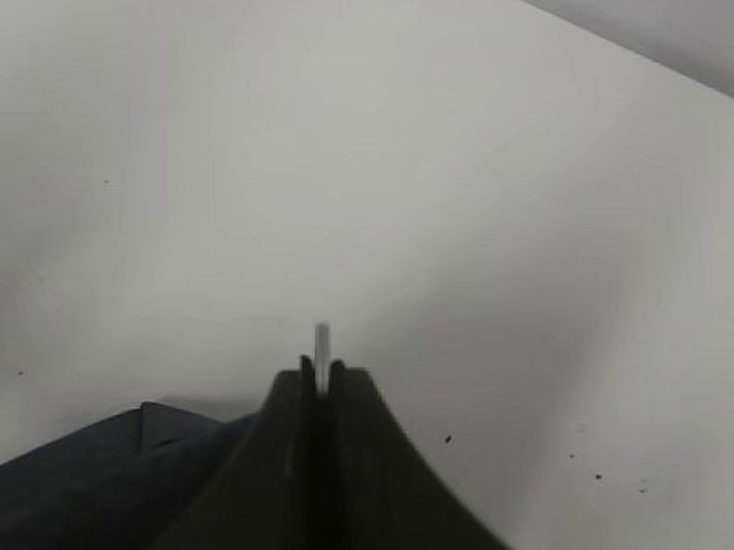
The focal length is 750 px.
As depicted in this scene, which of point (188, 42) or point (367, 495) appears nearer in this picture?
point (367, 495)

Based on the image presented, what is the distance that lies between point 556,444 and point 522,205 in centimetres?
9.4

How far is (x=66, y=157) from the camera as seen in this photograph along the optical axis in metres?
0.305

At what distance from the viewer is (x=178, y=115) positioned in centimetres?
31.4

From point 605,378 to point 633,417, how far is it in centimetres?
1.5

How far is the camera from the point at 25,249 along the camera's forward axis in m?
0.289

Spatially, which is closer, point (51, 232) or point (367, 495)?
point (367, 495)

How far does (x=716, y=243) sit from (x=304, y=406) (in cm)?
23.9

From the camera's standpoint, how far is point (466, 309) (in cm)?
28.2

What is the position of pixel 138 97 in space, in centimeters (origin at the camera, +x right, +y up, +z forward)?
(-9.8, 7.6, 31.8)

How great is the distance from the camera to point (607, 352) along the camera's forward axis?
0.276 m

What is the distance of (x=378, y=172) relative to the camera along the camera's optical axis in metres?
0.306

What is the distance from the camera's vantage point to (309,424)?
0.101m

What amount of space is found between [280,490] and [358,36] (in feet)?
0.923

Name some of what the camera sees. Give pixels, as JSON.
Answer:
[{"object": "bag", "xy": [19, 536]}, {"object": "metal ring", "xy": [320, 337]}]

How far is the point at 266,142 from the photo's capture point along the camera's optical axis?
12.22 inches

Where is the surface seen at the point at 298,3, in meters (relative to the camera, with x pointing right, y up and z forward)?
(-0.031, 0.123, 0.340)
